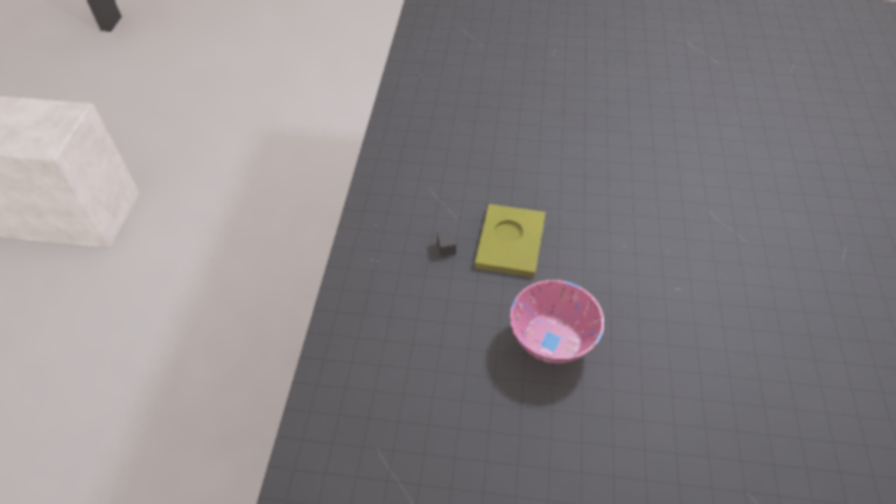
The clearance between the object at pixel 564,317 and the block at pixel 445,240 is 12 centimetres.
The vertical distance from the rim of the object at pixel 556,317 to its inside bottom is 4 centimetres.
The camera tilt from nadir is 38 deg.
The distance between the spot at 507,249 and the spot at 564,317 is 11 centimetres.
